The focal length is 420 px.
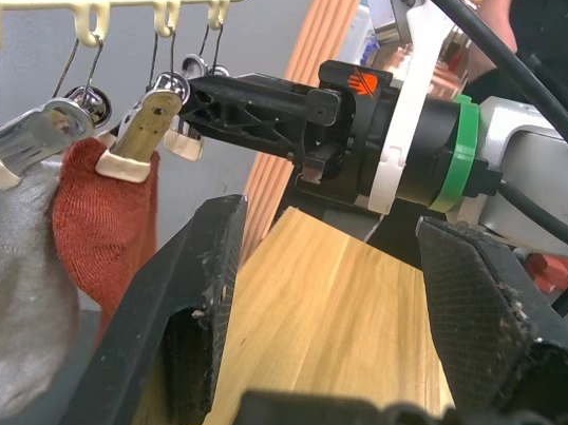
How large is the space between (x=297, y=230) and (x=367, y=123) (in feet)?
1.34

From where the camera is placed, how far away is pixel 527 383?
6.2 centimetres

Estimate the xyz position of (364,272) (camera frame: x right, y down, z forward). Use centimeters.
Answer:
(9.7, 7.1, 50.2)

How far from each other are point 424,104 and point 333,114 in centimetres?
3.4

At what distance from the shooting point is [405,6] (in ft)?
0.42

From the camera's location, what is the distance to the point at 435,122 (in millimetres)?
146

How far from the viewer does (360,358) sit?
0.40 m

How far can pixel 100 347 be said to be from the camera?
6.2cm

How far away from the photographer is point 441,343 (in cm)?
8.7

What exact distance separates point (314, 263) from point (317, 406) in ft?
1.50

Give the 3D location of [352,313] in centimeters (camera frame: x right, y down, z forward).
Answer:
(7.2, 10.7, 44.5)

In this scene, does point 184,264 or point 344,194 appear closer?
point 184,264

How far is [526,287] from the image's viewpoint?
69mm

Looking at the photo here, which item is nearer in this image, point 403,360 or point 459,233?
point 459,233

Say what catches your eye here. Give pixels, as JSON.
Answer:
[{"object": "light grey sock", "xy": [10, 271]}]

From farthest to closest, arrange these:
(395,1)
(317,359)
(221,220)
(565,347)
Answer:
(317,359) > (395,1) > (221,220) > (565,347)

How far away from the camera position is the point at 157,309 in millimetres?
64

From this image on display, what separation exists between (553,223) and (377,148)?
6.6cm
